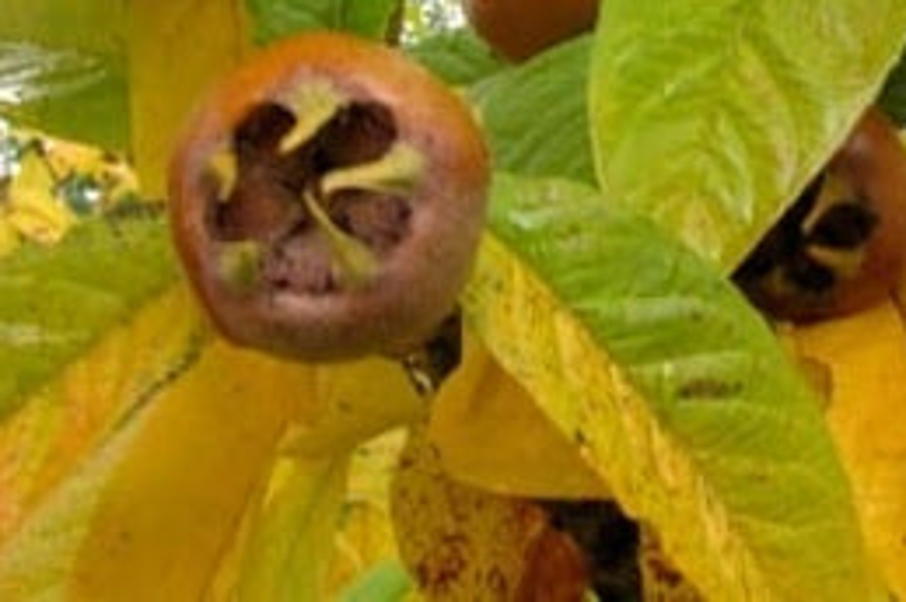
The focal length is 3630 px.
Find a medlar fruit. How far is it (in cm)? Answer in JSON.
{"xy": [327, 201], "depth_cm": 42.6}
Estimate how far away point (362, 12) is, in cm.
48.3
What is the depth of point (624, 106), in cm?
46.4
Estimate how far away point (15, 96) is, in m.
0.562
